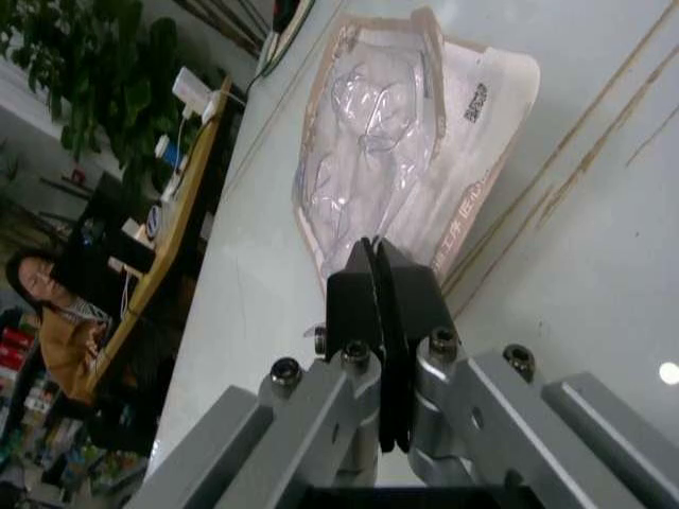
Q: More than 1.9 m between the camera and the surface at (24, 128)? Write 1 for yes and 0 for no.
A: 1
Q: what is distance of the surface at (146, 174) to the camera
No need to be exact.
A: 2.4 m
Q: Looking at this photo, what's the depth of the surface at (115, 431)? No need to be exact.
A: 1.6 m
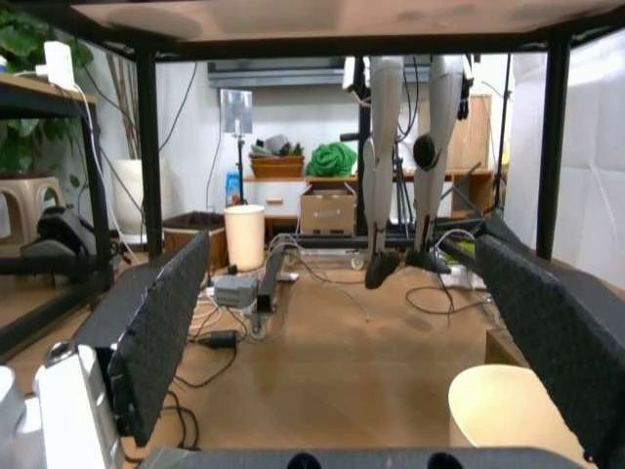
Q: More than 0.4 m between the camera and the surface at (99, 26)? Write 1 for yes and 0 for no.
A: 1
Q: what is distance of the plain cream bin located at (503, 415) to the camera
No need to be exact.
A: 0.5 m
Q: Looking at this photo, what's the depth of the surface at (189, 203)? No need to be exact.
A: 2.6 m
